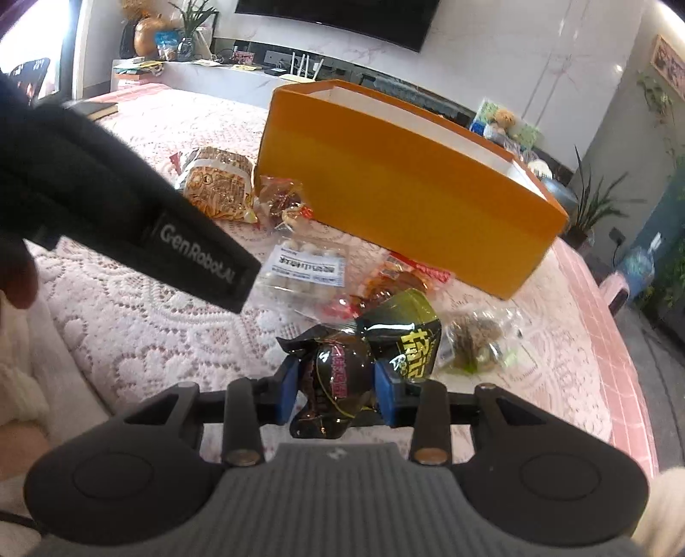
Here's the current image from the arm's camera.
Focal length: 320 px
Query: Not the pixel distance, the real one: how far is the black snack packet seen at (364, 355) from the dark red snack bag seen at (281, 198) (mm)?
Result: 170 mm
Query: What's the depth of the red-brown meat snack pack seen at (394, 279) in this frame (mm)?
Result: 263 mm
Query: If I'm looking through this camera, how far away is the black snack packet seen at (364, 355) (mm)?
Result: 137 mm
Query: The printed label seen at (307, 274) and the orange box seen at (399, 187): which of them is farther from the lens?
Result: the orange box
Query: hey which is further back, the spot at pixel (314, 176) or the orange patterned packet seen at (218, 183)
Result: the spot at pixel (314, 176)
